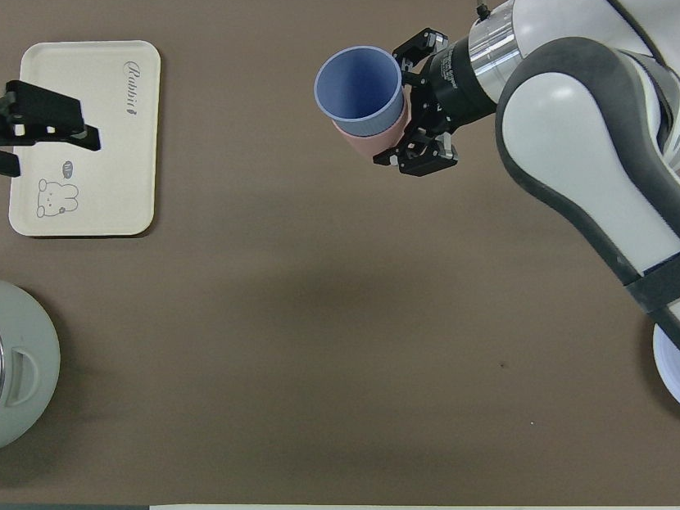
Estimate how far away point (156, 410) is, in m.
0.82
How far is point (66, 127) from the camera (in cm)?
45.0
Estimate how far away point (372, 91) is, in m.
0.60
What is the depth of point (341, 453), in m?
0.82
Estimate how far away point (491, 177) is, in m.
0.87
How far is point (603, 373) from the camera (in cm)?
83.7
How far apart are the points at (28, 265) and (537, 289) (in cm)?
77.0
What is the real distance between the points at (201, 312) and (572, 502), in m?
0.61
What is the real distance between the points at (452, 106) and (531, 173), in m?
0.18
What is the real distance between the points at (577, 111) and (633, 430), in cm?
66.2
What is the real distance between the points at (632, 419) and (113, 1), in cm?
102.5
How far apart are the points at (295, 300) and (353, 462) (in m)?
0.25
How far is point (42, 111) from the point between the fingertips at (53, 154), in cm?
10.7
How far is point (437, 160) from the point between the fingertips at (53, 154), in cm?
35.9
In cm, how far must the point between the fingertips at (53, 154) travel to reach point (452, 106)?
37.3
